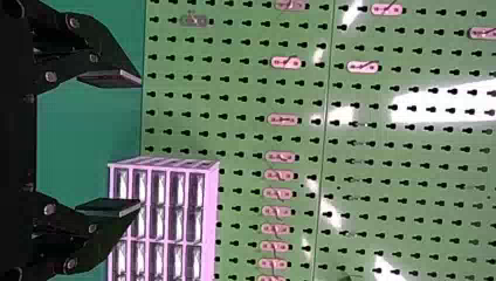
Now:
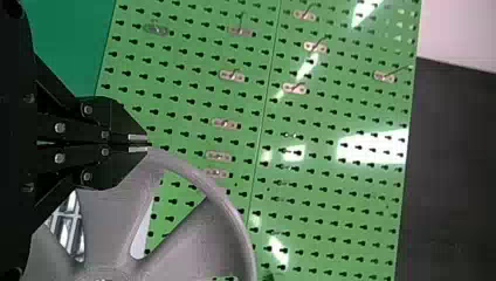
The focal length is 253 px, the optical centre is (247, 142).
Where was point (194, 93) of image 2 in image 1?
[245, 88]
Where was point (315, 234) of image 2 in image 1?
[396, 233]
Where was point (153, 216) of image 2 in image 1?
[218, 223]
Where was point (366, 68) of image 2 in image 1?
[458, 25]
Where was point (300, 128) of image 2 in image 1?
[372, 114]
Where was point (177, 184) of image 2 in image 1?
[238, 189]
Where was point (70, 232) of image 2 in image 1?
[145, 256]
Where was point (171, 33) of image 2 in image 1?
[210, 22]
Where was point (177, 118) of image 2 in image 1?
[230, 119]
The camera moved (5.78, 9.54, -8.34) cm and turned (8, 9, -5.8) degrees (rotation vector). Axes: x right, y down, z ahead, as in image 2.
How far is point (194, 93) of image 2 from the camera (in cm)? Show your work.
Same point in image 1: (245, 88)
Lens distortion: small
Without the rotation = (245, 88) rotated by (-8, -9, 5.8) degrees = (209, 122)
Shift in y = 122 - 93 = 29 px
Pixels from centre = 122 - 142 = -20 px
Depth = (focal length × move down - pixels from centre × move ahead) / shift = (253 × 9.54 - (-20) × (-8.34)) / 29 = (2413.62 - 166.8) / 29 = 2246.82 / 29 = 77.5 cm
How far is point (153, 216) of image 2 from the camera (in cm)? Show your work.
Same point in image 1: (218, 223)
Lens distortion: small
Without the rotation = (218, 223) rotated by (-8, -9, 5.8) degrees = (163, 262)
Shift in y = 262 - 216 = 46 px
Pixels from centre = 262 - 142 = 120 px
Depth = (focal length × move down - pixels from centre × move ahead) / shift = (253 × 9.54 - 120 × (-8.34)) / 46 = (2413.62 - (-1000.8)) / 46 = 3414.42 / 46 = 74.2 cm
